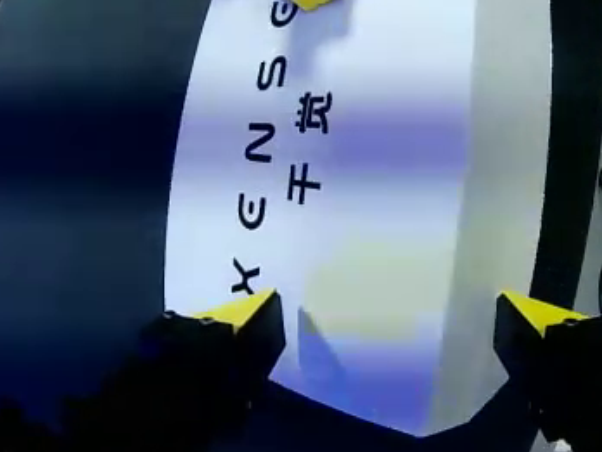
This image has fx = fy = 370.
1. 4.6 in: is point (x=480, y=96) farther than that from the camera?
no
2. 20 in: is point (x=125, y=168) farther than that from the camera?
no
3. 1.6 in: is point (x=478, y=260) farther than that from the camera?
yes
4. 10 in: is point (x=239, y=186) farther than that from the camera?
no
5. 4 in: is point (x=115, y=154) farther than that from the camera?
yes
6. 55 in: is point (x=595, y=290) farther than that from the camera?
no
